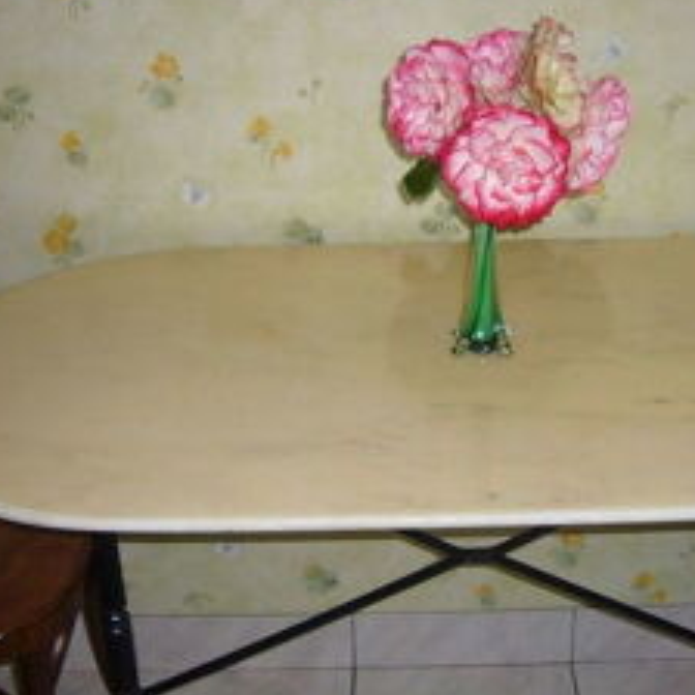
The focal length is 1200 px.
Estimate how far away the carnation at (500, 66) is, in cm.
119.8
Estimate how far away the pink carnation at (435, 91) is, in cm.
115.1
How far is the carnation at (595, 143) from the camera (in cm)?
119.9
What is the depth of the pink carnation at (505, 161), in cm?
114.3
